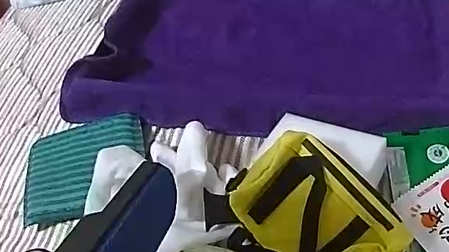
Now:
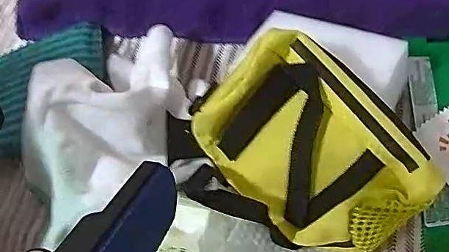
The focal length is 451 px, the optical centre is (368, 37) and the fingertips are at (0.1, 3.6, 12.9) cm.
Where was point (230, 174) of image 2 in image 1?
[258, 234]
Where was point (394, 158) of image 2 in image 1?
[376, 222]
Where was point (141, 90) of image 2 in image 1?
[185, 172]
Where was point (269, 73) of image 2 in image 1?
[287, 163]
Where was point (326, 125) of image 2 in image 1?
[328, 199]
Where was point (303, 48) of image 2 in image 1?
[310, 145]
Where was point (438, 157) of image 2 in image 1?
[409, 221]
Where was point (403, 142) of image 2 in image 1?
[383, 210]
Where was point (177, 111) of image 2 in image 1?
[212, 188]
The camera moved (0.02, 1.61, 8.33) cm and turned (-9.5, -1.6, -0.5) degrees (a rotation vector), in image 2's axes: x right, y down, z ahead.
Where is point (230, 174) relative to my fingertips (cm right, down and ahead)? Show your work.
Same point in image 1: (258, 234)
Lens distortion: too large to triangulate
Depth by eye ≈ 19.2 cm
Right of the camera ≈ -6.3 cm
Down from the camera ≈ 6.3 cm
From the fingertips = (right, down, depth) − fingertips = (-6.3, 6.3, 19.2) − (0.1, 3.6, 12.9) = (-6.4, 2.7, 6.3) cm
Between the fingers? no
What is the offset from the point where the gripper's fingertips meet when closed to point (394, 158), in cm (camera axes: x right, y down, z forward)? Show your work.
Same point in image 1: (376, 222)
Lens distortion: too large to triangulate
Depth by eye ≈ 18.1 cm
Right of the camera ≈ 1.1 cm
Down from the camera ≈ 5.0 cm
From the fingertips = (right, down, depth) − fingertips = (1.1, 5.0, 18.1) − (0.1, 3.6, 12.9) = (1.0, 1.4, 5.2) cm
Between the fingers? no
